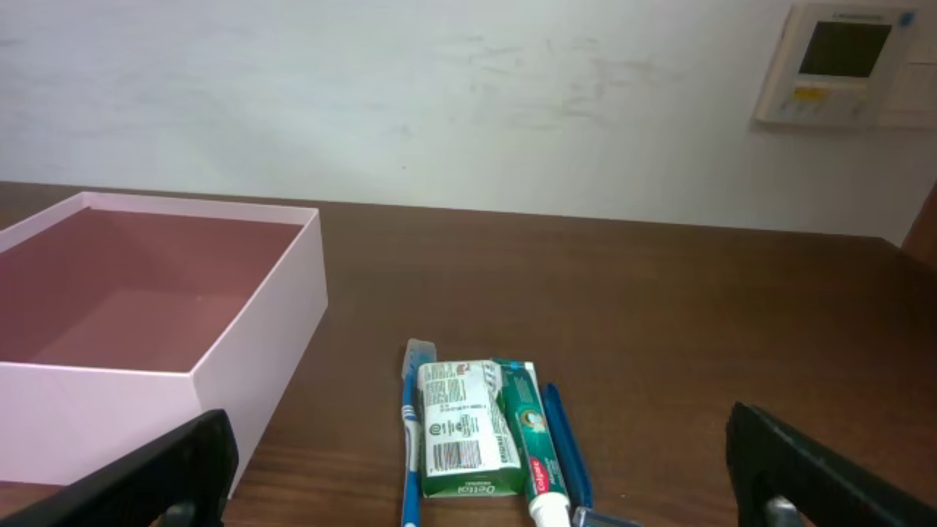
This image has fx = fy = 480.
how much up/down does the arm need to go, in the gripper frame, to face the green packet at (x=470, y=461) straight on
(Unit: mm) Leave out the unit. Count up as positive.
-131

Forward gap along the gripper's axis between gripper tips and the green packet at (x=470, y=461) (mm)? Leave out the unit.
114

